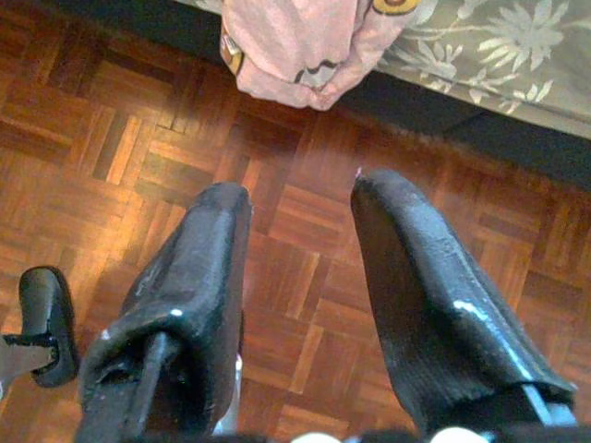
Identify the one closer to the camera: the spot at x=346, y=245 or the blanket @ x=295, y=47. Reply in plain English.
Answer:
Measured from the camera, the closer of the spot at x=346, y=245 and the blanket @ x=295, y=47 is the blanket @ x=295, y=47.
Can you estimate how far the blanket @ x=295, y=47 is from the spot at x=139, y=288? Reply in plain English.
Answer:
Going straight from the spot at x=139, y=288 to the blanket @ x=295, y=47 covers 416 millimeters.
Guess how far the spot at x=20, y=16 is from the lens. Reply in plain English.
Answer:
Looking through the camera, the spot at x=20, y=16 is about 659 millimeters away.
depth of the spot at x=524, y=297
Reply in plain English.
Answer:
The spot at x=524, y=297 is at a depth of 771 millimeters.
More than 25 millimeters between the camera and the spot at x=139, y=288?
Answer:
Yes.
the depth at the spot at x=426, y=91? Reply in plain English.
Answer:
The distance between the camera and the spot at x=426, y=91 comes out to 548 millimeters.
